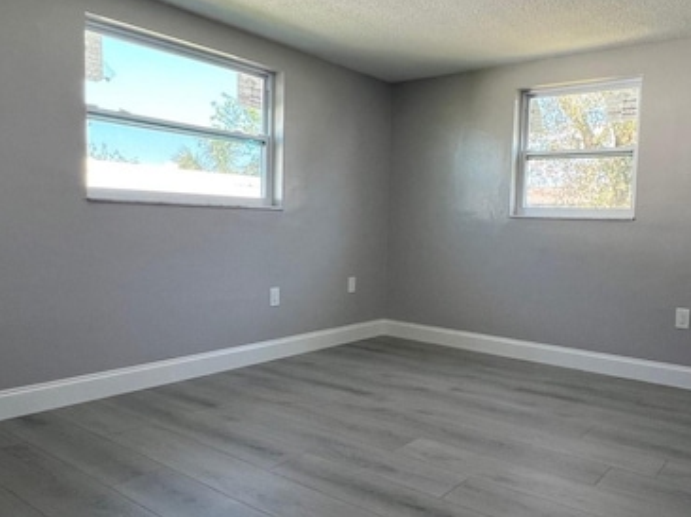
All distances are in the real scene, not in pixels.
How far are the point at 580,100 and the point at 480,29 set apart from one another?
39.4 inches

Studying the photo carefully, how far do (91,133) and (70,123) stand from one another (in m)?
0.14

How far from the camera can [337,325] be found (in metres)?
4.40

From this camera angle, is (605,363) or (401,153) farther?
(401,153)

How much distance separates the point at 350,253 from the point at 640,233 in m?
2.24

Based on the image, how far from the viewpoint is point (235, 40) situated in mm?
3567

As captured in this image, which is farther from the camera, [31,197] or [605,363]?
[605,363]

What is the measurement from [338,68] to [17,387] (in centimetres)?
298

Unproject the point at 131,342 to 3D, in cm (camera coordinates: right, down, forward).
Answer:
(-118, 48, 320)

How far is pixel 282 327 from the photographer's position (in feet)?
13.1

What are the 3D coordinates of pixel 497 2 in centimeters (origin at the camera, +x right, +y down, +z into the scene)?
(84, -138, 279)

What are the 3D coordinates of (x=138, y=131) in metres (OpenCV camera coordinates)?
(-1.14, -0.73, 3.24)

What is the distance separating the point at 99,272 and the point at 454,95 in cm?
284

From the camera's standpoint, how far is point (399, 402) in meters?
2.91

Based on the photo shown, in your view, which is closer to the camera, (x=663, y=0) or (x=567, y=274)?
(x=663, y=0)

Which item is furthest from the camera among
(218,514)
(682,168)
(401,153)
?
(401,153)

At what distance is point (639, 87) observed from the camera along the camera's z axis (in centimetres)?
330

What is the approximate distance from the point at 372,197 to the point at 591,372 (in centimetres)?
227

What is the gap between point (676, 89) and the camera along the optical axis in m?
3.10

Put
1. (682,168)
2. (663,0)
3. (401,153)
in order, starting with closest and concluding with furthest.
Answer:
1. (663,0)
2. (682,168)
3. (401,153)

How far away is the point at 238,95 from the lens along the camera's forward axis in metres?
3.73

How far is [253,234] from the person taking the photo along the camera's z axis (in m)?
3.76

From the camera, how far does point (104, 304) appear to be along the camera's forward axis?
122 inches
